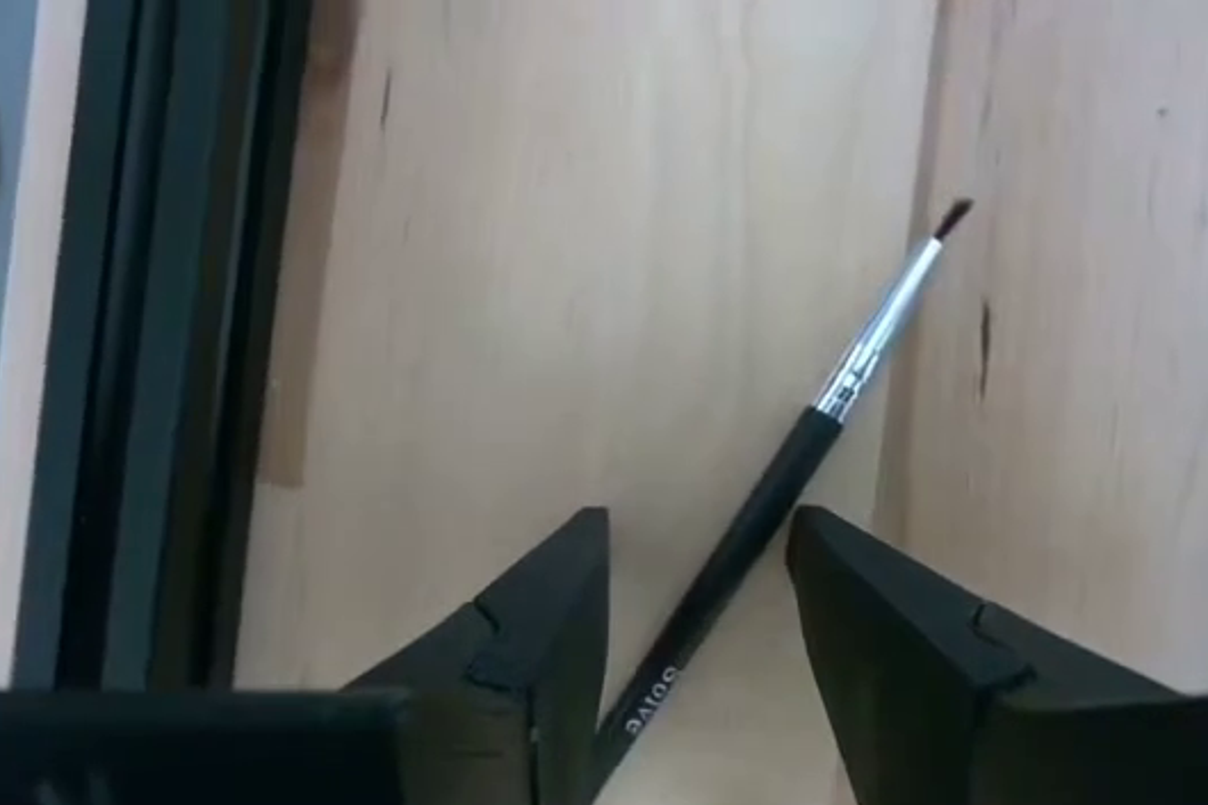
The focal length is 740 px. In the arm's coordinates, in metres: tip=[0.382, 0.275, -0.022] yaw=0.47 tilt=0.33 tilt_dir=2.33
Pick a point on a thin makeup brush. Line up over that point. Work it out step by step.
Thin makeup brush: pixel (810, 438)
Going straight down, the gripper lands at: (709, 546)
Offset right in the image ≈ 0.014 m
Offset up in the image ≈ 0.016 m
Image right, in the arm's axes = (cos(yaw), sin(yaw)) = (cos(0.47), sin(0.47)) = (0.892, 0.453)
Image up, in the arm's axes = (-sin(yaw), cos(yaw)) = (-0.453, 0.892)
Move = offset right × image right + offset up × image up = 0.014 × (0.892, 0.453) + 0.016 × (-0.453, 0.892) = (0.005, 0.021) m
Target = tip + move = (0.382, 0.275) + (0.005, 0.021) = (0.387, 0.296) m
Length of the move = √(0.005² + 0.021²) = 0.022 m
Lined up to begin with (within 0.02 m)? 0.022 ≥ 0.02, so no
